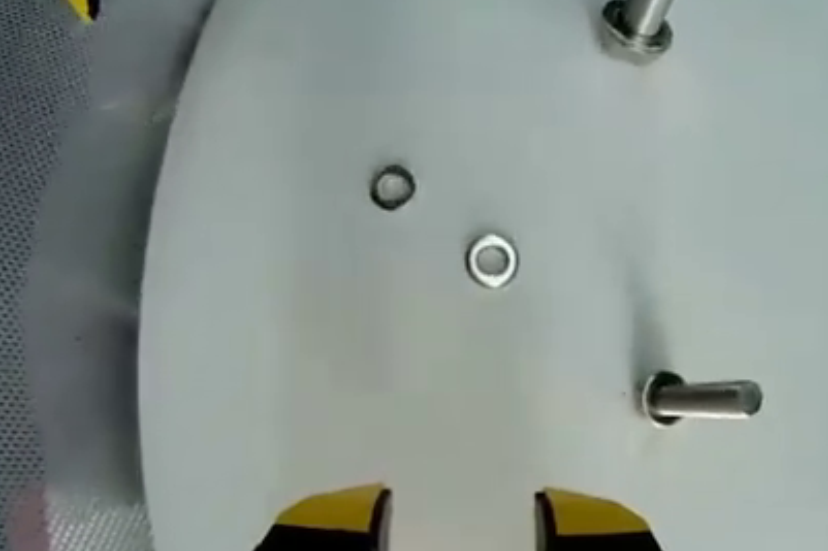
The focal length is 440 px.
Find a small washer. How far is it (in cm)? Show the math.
Location: (494, 261)
Opposite edges: (492, 234), (492, 287)
Apparent span = 287 - 234 = 53 px
True span ≈ 2.0 cm
Depth = focal length * true span / apparent span = 440 * 2.0 / 53 = 16.6 cm
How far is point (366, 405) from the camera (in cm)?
14.6
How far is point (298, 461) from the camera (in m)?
0.14
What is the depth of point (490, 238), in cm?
15.6
